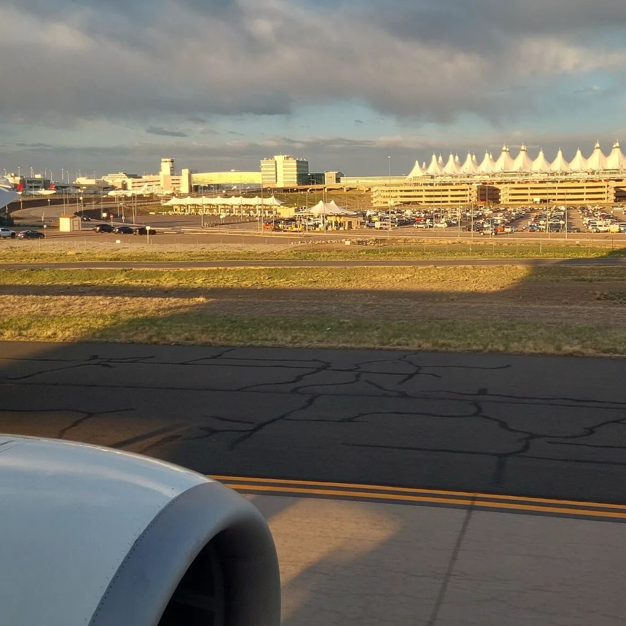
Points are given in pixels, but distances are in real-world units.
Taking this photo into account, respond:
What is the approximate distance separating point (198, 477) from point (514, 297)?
2936 cm

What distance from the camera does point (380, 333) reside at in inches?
808

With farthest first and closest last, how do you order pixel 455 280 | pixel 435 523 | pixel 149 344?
pixel 455 280 → pixel 149 344 → pixel 435 523

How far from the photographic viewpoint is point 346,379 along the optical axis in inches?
602

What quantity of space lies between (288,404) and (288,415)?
75 cm

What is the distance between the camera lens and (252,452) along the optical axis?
10.6m

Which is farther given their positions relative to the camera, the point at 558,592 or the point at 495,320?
the point at 495,320

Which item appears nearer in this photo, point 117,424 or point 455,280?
point 117,424

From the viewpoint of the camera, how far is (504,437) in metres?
11.3

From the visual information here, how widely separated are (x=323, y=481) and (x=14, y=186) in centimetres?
975

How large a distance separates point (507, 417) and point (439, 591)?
6.08 metres

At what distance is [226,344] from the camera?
1903cm

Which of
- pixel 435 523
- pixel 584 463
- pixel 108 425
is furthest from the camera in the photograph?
pixel 108 425

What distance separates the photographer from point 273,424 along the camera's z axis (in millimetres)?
12033

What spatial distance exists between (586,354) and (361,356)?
16.1 feet

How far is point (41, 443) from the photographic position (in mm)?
3300

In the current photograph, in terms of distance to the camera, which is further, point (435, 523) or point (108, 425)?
point (108, 425)

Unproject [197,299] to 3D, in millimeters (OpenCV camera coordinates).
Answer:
(-4242, -510, 29441)

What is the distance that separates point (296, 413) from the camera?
41.5 feet

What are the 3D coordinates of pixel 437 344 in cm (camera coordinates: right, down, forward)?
(296, 75, 1888)

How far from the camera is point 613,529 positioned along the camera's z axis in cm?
787

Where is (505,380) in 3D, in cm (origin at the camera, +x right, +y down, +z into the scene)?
(362, 128, 1498)

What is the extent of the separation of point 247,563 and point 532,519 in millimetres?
5655
